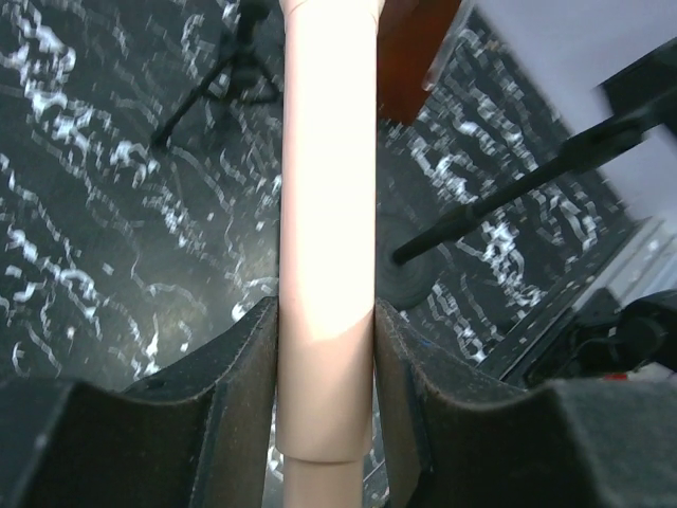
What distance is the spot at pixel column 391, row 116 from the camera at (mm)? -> 507 millimeters.
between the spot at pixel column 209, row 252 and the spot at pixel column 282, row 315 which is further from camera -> The spot at pixel column 209, row 252.
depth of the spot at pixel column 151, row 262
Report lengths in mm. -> 374 millimeters.
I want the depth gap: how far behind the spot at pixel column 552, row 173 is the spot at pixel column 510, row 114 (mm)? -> 335 millimeters.
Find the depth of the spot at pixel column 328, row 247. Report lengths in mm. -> 128 millimeters.
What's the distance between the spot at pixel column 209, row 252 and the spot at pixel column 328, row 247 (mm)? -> 290 millimeters.
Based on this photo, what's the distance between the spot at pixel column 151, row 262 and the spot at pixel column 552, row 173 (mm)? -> 328 millimeters.
